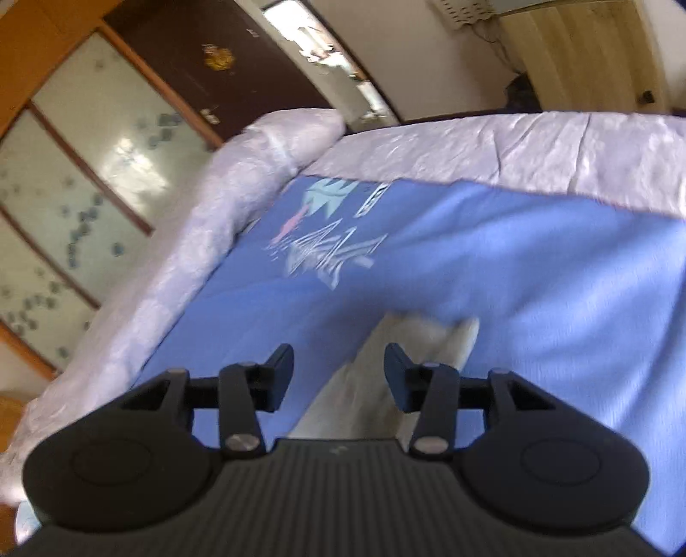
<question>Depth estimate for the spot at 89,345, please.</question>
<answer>911 millimetres</answer>
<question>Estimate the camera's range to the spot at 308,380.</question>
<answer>274 millimetres</answer>
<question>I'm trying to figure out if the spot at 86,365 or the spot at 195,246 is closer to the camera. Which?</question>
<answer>the spot at 195,246</answer>
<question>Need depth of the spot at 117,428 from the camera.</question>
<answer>52 millimetres</answer>
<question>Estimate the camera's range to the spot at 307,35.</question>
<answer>2161 millimetres</answer>
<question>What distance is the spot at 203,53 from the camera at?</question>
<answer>1806 millimetres</answer>
